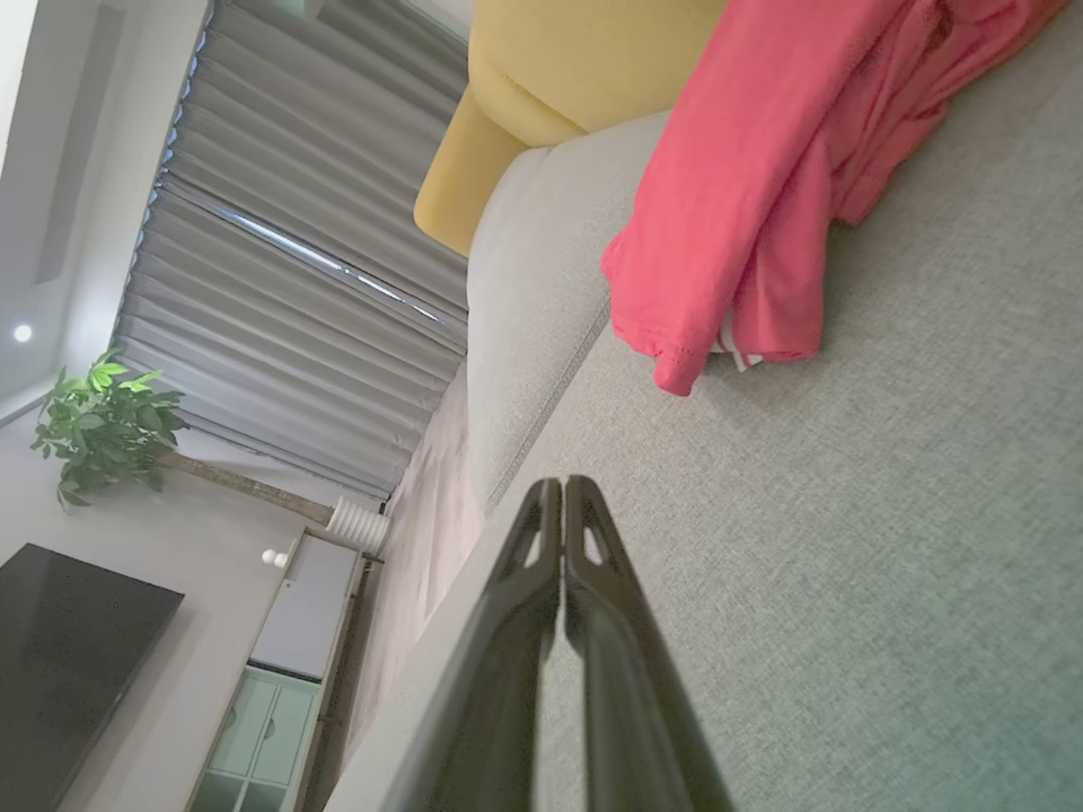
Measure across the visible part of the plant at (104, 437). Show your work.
True size ≈ 71.4 cm
Endpoints: (80, 505), (126, 380)
Size in the image = √((126 - 80)² + (505 - 380)²) = 133 px
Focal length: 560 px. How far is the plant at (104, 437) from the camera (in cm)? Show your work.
Distance = focal length × true size / size in the image = 560 × 71.4 / 133 = 300.6 cm
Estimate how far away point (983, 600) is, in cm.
12.5
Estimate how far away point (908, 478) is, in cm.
15.0
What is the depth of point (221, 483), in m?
3.302
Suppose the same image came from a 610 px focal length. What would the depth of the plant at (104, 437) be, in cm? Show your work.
Distance = focal length × true size / size in the image = 610 × 71.4 / 133 = 327.5 cm
